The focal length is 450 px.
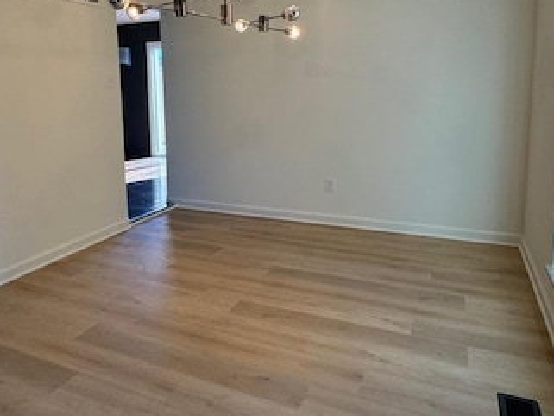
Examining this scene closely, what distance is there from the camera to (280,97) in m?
4.25

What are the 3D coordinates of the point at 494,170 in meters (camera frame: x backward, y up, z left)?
(-3.75, 0.34, -1.74)

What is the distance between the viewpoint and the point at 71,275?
325 centimetres

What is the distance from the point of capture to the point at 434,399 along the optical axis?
2.10m

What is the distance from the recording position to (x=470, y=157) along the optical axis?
149 inches

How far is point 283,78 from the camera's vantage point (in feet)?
13.7

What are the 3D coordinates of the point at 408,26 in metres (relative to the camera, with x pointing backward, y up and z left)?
(-3.66, 1.54, -1.09)

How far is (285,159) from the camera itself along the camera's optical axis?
4.41 meters

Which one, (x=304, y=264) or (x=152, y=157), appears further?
(x=152, y=157)

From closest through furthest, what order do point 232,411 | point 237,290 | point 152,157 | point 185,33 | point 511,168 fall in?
point 232,411 → point 237,290 → point 511,168 → point 185,33 → point 152,157

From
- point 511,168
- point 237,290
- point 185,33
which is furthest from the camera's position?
point 185,33

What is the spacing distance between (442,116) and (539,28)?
922 millimetres

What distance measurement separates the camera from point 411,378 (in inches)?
87.7

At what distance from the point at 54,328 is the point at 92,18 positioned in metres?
2.48

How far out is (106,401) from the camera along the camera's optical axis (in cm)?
204

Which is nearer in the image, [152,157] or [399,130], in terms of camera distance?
[399,130]

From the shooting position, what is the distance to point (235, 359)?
2340 millimetres

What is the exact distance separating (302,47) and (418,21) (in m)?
1.02

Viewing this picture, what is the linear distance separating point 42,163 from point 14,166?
24 centimetres

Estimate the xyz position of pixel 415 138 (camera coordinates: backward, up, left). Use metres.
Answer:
(-3.90, 0.63, -1.17)

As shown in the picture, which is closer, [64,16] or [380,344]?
[380,344]

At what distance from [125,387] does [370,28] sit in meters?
3.26

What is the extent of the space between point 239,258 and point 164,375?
146 centimetres
